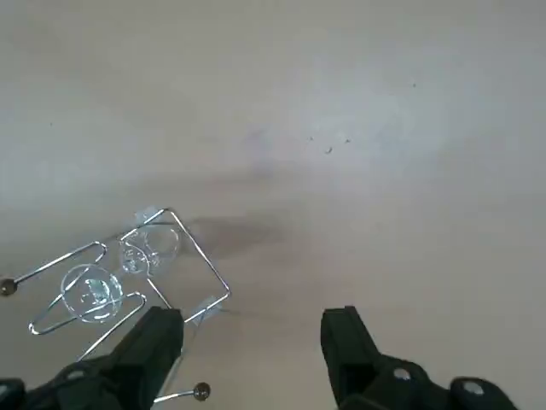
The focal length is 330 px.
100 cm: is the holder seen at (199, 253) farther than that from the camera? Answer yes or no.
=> No
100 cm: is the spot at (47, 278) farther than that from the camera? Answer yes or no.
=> No
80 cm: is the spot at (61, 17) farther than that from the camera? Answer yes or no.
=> No
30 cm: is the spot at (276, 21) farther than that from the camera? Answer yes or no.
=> Yes
